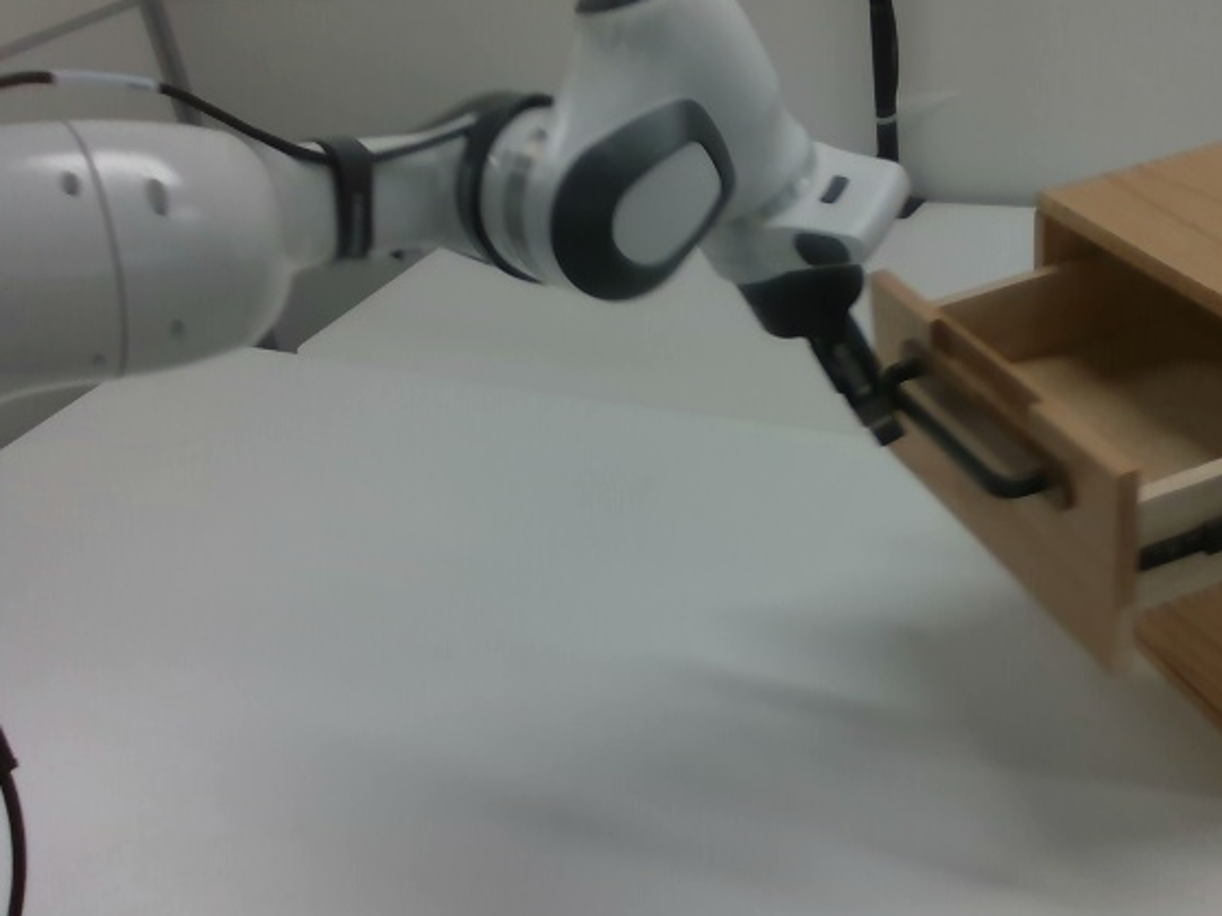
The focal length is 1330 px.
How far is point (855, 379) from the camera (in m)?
0.817
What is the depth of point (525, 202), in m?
0.686
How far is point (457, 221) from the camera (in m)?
0.750
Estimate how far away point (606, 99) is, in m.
0.674
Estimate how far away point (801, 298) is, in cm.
79.5
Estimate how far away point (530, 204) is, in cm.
68.3
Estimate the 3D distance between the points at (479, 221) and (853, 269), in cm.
22.9
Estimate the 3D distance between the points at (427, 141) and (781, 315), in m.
0.230
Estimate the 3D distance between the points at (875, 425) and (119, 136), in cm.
50.6
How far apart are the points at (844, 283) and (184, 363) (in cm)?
39.0
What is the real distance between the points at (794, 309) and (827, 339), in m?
0.032
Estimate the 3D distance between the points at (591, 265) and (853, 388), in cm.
20.7
